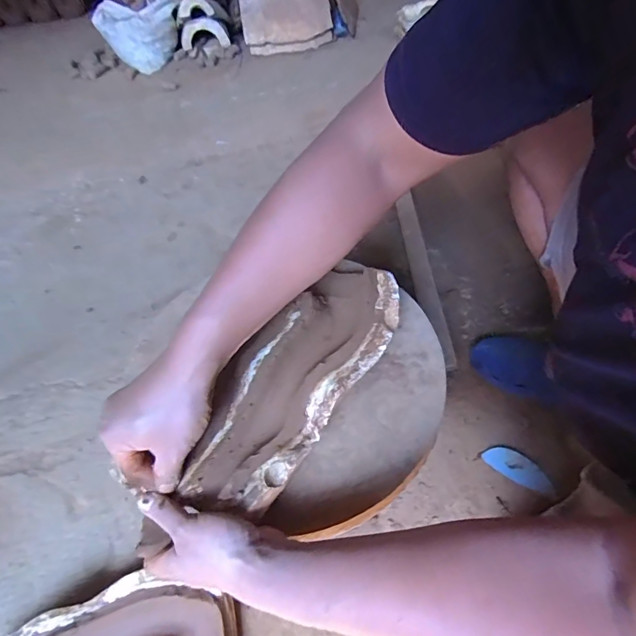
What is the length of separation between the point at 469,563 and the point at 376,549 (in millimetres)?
65

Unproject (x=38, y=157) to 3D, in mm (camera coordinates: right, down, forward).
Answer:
(-911, -524, 1352)

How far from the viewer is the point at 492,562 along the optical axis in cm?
24.9

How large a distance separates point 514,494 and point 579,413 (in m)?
0.182

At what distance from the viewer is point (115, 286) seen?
1053 mm

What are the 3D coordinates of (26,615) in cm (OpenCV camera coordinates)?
(-43.0, 44.0, 61.2)

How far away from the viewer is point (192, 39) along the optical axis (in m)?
1.950

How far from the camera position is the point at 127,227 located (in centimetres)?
118.5

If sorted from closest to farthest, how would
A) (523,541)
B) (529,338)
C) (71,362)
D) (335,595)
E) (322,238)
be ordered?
(523,541) → (335,595) → (322,238) → (529,338) → (71,362)

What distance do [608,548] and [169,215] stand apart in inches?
48.27

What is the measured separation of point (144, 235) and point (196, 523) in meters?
0.986

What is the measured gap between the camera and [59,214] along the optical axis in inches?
48.10

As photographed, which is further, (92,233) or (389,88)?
(92,233)

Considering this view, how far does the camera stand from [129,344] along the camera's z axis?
920 mm

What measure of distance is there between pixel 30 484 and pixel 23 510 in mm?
44

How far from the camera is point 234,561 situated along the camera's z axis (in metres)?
0.324

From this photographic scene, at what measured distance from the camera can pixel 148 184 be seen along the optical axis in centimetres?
136.9

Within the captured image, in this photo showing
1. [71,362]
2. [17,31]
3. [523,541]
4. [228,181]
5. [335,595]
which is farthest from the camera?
[17,31]

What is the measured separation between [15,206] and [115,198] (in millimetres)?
292

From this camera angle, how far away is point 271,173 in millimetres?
1375

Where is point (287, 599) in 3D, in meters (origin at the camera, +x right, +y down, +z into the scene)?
(-0.022, 0.205, 0.302)

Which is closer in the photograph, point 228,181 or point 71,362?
point 71,362

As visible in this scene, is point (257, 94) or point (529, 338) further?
point (257, 94)
